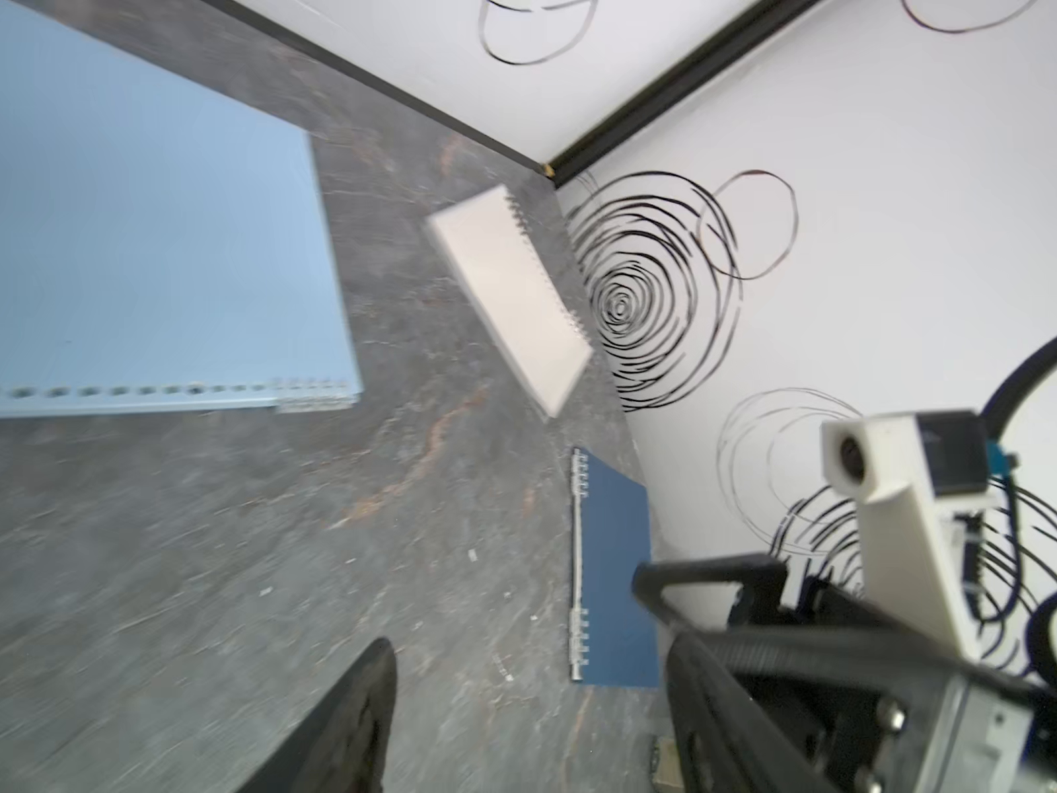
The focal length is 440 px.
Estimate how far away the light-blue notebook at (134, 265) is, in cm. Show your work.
True size ≈ 18.7 cm
Edge pixels: (134, 57), (134, 411)
Size in the image = 411 - 57 = 354 px
Depth = focal length · true size / size in the image = 440 · 18.7 / 354 = 23.2 cm
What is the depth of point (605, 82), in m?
0.55
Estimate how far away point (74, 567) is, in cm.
17.6
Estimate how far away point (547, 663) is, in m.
0.37
